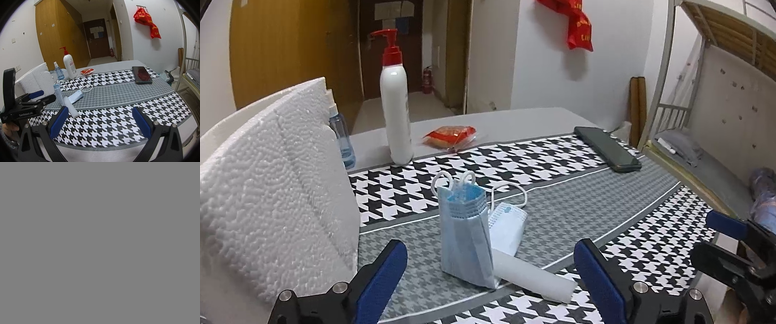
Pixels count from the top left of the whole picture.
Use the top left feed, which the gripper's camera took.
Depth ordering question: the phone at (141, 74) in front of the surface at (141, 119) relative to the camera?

no

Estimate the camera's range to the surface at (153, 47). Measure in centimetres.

The surface at (153, 47) sits about 105.2 cm away.

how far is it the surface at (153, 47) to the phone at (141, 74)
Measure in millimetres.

That's roughly 1278 mm.

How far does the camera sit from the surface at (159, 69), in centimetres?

It's roughly 128.2 cm from the lens.

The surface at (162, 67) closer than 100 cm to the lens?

no

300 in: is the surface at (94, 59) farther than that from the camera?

no

